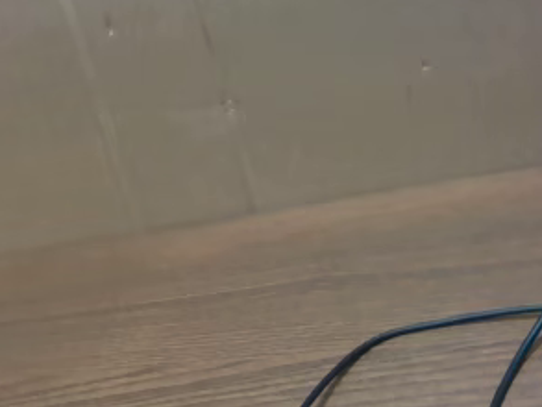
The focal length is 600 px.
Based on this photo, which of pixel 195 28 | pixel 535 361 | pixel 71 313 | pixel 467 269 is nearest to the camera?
pixel 535 361

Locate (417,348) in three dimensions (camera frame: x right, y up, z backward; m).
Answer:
(0.094, -0.095, -0.395)

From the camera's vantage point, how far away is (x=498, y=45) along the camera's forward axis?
555 mm

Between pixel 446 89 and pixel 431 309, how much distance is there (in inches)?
9.29

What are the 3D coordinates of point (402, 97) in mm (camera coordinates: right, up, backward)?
(121, 99, -586)

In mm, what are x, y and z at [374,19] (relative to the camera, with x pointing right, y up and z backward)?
(92, 166, -564)

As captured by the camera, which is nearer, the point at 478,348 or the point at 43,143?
the point at 478,348

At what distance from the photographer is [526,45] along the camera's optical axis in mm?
551

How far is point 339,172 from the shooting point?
24.61 inches

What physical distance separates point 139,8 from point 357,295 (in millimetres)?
353

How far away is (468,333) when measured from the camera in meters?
0.40

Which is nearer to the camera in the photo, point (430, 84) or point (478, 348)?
point (478, 348)

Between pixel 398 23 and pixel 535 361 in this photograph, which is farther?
pixel 398 23

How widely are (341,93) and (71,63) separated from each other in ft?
0.93

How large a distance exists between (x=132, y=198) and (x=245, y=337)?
0.29 metres

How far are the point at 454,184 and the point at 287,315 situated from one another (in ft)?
0.78

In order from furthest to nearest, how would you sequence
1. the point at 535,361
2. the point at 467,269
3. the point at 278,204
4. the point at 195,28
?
1. the point at 278,204
2. the point at 195,28
3. the point at 467,269
4. the point at 535,361

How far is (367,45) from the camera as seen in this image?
0.57 metres

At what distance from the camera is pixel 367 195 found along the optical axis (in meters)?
0.63

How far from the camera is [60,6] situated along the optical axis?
1.990ft

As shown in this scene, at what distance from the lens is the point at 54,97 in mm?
646

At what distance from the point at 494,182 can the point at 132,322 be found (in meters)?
0.36

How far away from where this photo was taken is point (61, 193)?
0.69 m
